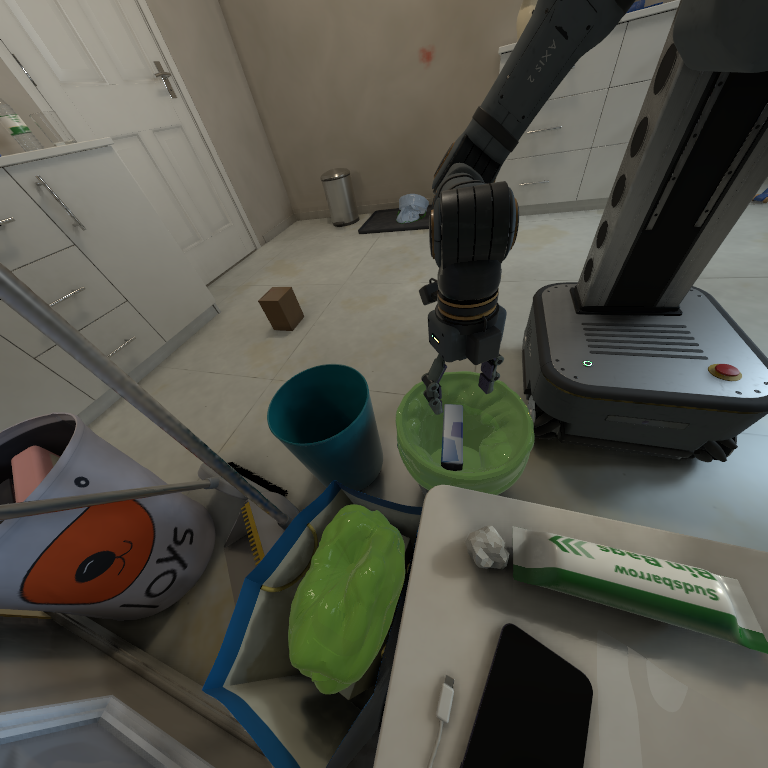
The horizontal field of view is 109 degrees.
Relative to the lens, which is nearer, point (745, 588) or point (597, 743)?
point (597, 743)

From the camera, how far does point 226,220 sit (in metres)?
2.10

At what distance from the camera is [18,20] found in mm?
1128

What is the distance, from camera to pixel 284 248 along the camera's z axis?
2.28 m

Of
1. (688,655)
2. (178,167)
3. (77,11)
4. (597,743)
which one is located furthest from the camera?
(178,167)

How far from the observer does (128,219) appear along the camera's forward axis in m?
1.18

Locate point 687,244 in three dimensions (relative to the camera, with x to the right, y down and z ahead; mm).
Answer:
(636, -292, 572)

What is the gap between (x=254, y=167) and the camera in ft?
7.44

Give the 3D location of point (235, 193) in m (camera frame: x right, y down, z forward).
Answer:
(-1.155, -1.482, 2.124)

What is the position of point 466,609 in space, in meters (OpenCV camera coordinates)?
(0.086, 0.236, 0.286)

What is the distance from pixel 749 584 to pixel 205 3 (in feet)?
11.25

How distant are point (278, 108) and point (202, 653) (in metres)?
3.25

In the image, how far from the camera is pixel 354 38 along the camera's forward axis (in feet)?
5.93

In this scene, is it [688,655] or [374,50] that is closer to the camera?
[688,655]

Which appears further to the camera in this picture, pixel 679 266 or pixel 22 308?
pixel 679 266

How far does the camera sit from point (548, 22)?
0.33 m

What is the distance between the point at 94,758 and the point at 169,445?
0.84m

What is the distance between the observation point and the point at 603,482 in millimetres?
670

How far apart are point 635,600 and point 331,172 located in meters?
2.77

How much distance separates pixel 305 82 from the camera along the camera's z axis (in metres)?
2.03

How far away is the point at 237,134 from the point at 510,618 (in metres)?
3.08

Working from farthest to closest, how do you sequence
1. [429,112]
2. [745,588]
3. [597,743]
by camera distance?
[429,112]
[745,588]
[597,743]

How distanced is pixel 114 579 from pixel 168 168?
2.22m
